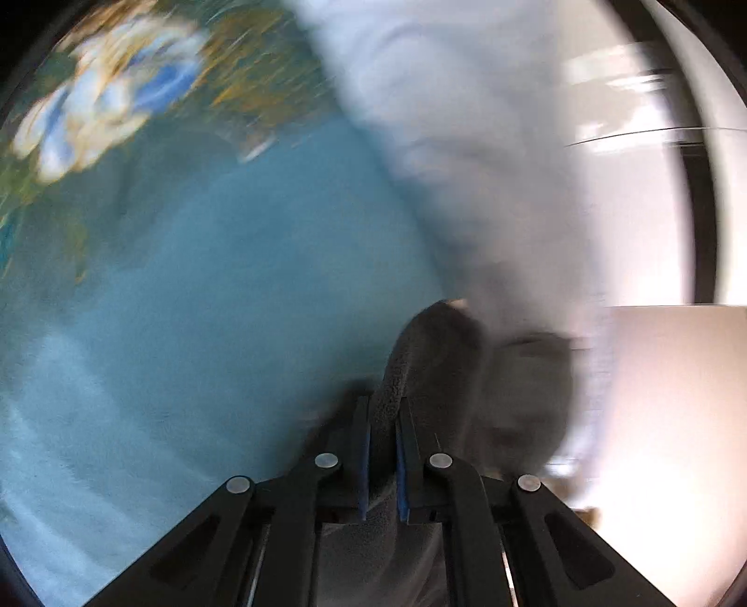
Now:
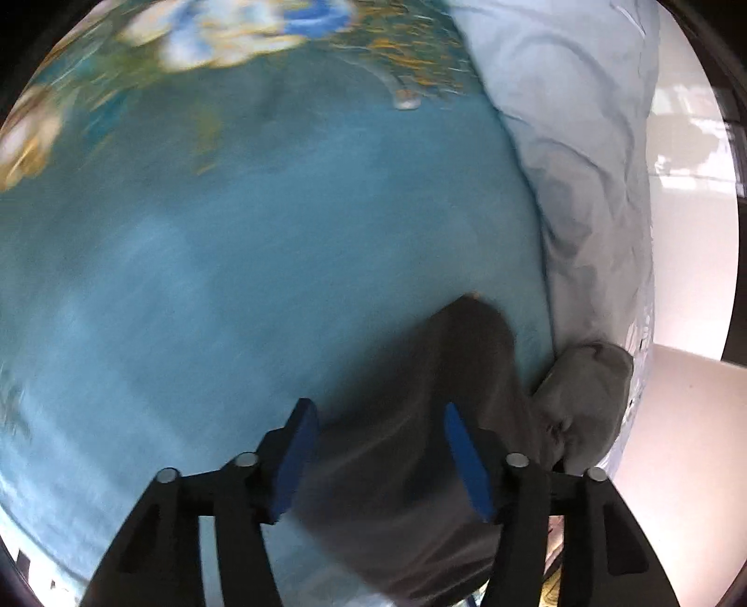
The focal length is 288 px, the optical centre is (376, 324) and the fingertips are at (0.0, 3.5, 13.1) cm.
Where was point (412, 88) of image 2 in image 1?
[257, 135]
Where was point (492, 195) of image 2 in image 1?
[367, 220]
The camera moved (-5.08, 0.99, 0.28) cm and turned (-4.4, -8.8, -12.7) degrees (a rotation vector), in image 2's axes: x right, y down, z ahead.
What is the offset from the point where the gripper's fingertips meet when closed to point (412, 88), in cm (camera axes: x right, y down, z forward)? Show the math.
Same point in image 1: (257, 135)
Lens distortion: too large to triangulate
Depth ≈ 15.0 cm
Right of the camera ≈ 2.5 cm
Down from the camera ≈ -16.5 cm
Offset = (right, down, depth) − fingertips = (2.5, -16.5, 15.0) − (0.0, 3.5, 13.1) = (2.5, -20.0, 1.9) cm
If I closed now, would that point be between the fingertips? no
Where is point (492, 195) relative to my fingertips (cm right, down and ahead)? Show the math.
Same point in image 1: (367, 220)
Lens distortion: too large to triangulate
Depth ≈ 20.3 cm
Right of the camera ≈ 9.4 cm
Down from the camera ≈ -10.5 cm
Offset = (right, down, depth) − fingertips = (9.4, -10.5, 20.3) − (0.0, 3.5, 13.1) = (9.4, -14.0, 7.2) cm
If I closed now, would that point be between the fingertips? no
